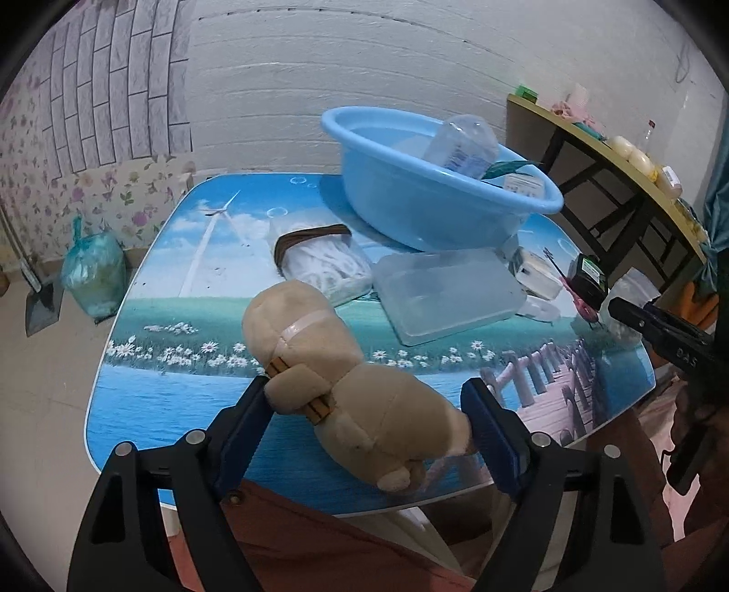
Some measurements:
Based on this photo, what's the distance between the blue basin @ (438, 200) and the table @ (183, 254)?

That's roughly 21.5 centimeters.

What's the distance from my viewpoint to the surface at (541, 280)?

I'd say 22.2 centimeters.

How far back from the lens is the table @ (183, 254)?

Somewhere near 20.4 centimeters.

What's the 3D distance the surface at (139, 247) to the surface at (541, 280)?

Around 117.4 centimeters.

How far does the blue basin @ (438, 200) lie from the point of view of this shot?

Its depth is about 18.9 centimeters.

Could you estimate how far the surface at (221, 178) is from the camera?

About 30.1 centimeters.

